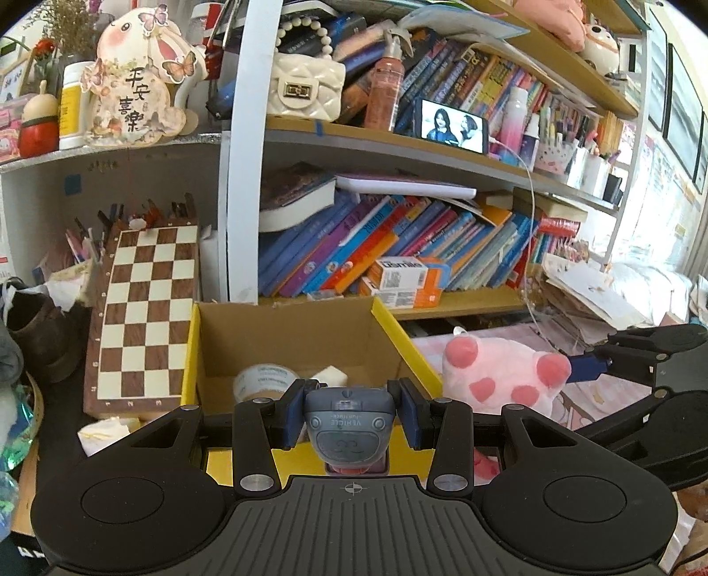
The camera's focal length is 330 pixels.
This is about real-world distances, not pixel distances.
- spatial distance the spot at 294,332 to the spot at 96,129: 36.9 cm
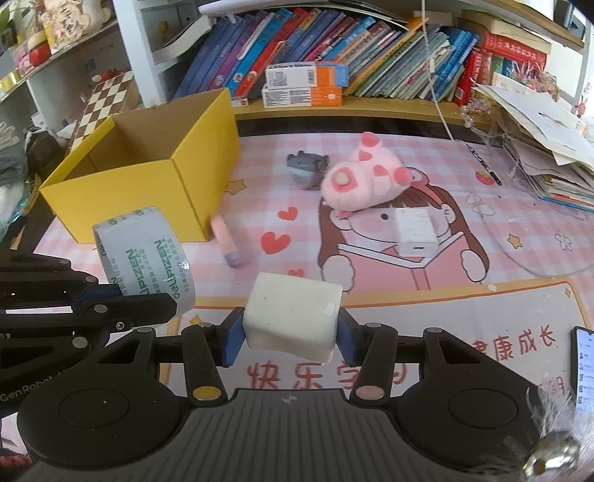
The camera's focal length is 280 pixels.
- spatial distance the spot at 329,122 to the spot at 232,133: 24.6 cm
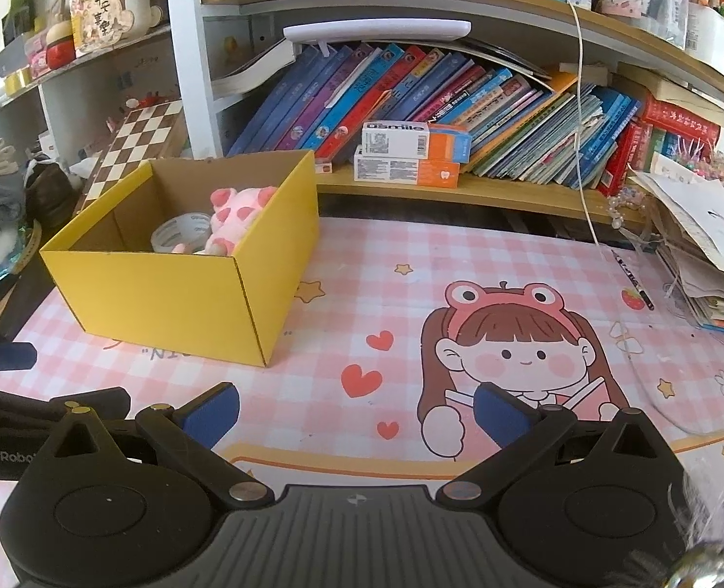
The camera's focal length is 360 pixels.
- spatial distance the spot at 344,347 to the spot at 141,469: 27.2 cm
